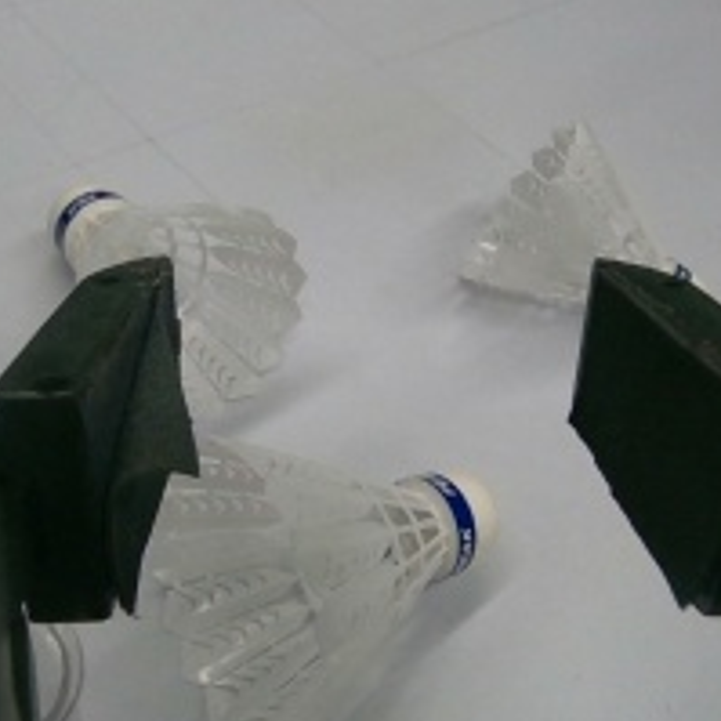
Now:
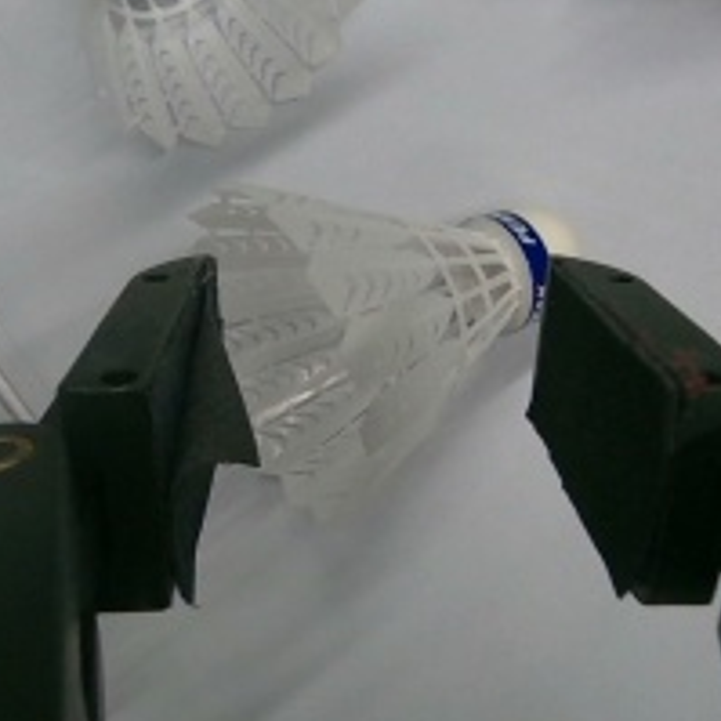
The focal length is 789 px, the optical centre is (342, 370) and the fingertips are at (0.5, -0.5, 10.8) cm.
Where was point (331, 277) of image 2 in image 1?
[284, 495]
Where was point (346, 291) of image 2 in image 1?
[296, 508]
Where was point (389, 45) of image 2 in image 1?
[322, 359]
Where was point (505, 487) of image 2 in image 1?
out of view
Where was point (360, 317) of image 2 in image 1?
[308, 534]
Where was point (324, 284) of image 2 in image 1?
[278, 501]
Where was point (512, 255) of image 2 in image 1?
[437, 505]
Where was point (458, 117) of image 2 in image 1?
[382, 412]
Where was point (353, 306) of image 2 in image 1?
[303, 521]
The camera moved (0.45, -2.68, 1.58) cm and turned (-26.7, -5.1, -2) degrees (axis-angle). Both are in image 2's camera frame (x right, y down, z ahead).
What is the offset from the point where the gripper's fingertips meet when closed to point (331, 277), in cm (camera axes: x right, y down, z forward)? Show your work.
Match in image 1: (284, 495)
Lens distortion: small
Without the rotation = (284, 495) rotated by (26.7, 5.1, 2) degrees = (357, 117)
Shift in y = 117 − 277 = -160 px
Pixels from centre = 117 − 370 = -253 px
Depth = (focal length × move down − pixels from centre × move ahead) ÷ shift = (789 × (-2.68) − (-253) × 1.58) ÷ (-160) = (-2114.52 − (-399.74)) ÷ (-160) = -1714.78 ÷ (-160) = 10.7 cm
Right of the camera = (x − centre x) × depth ÷ focal length = (331 − 342) × 10.7 ÷ 789 = -0.1 cm
Down from the camera = (y − centre y) × depth ÷ focal length = (277 − 370) × 10.7 ÷ 789 = -1.3 cm
From the fingertips = (right, down, depth) − fingertips = (-0.1, -1.3, 10.7) − (0.5, -0.5, 10.8) = (-0.6, -0.8, -0.1) cm
Between the fingers? yes
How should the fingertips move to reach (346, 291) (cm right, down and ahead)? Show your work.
Match in image 1: (296, 508)
Lens distortion: small
Without the rotation = (296, 508) rotated by (26.7, 5.1, 2) degrees = (369, 131)
Shift in y = 131 − 291 = -160 px
Pixels from centre = 131 − 370 = -239 px
Depth = (focal length × move down − pixels from centre × move ahead) ÷ shift = (789 × (-2.68) − (-239) × 1.58) ÷ (-160) = (-2114.52 − (-377.62)) ÷ (-160) = -1736.9 ÷ (-160) = 10.9 cm
Right of the camera = (x − centre x) × depth ÷ focal length = (346 − 342) × 10.9 ÷ 789 = 0.1 cm
Down from the camera = (y − centre y) × depth ÷ focal length = (291 − 370) × 10.9 ÷ 789 = -1.1 cm
From the fingertips = (right, down, depth) − fingertips = (0.1, -1.1, 10.9) − (0.5, -0.5, 10.8) = (-0.4, -0.6, 0.1) cm
Between the fingers? yes
